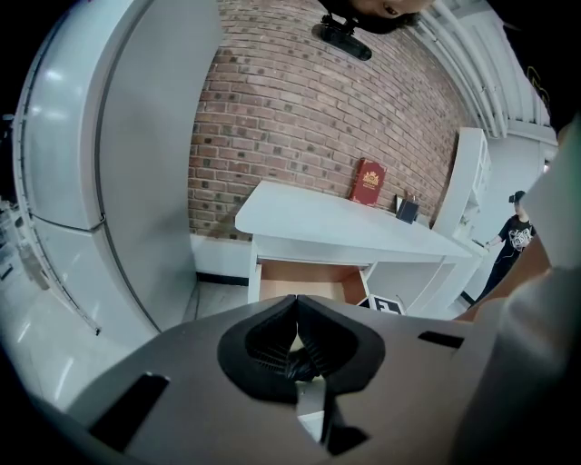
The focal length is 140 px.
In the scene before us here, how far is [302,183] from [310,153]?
173mm

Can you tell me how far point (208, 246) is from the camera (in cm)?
83.7

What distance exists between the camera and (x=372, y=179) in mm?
724

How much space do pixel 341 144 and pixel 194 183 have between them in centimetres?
87.2

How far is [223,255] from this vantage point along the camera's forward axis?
87.7cm

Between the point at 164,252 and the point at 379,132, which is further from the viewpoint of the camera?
the point at 379,132

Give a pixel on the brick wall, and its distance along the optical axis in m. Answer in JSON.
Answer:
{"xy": [290, 110], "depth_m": 0.576}

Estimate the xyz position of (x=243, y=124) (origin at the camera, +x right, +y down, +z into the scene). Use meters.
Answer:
(-0.242, -0.574, 0.584)

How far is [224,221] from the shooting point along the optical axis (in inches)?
30.87

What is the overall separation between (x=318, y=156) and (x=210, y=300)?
1.14m

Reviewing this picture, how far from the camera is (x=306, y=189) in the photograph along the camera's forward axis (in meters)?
0.76

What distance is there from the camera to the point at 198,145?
59.2cm

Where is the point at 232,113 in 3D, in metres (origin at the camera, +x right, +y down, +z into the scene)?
(-0.300, -0.633, 0.550)

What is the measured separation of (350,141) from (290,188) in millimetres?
466

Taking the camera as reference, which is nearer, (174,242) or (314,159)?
(174,242)

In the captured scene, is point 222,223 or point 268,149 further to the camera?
point 222,223

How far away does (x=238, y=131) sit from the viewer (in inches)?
23.40

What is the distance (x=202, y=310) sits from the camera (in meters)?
0.74
